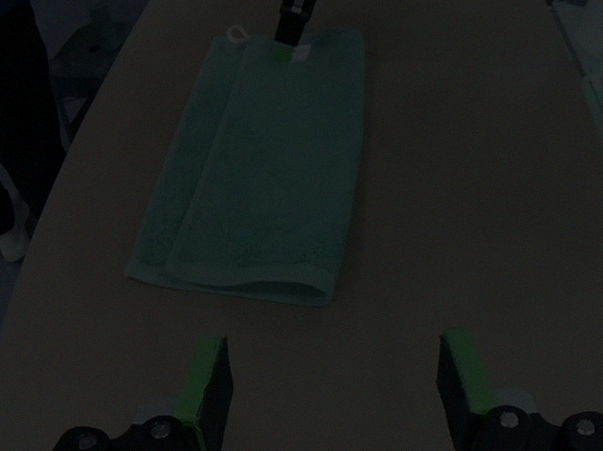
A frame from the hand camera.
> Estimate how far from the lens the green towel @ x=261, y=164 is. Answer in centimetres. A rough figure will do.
roughly 48 cm
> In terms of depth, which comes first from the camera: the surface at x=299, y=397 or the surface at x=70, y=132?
the surface at x=299, y=397
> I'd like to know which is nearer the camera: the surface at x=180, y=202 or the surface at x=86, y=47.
the surface at x=180, y=202
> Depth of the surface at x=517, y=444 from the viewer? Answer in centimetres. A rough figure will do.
roughly 9 cm
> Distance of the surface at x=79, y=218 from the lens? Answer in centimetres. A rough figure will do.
roughly 46 cm
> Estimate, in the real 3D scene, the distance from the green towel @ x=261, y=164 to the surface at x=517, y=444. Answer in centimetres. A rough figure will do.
roughly 42 cm
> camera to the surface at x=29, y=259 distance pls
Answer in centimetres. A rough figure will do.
roughly 44 cm
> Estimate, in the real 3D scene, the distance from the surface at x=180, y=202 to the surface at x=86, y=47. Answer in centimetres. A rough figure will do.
roughly 118 cm
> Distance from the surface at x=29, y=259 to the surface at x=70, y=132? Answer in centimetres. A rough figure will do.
roughly 129 cm
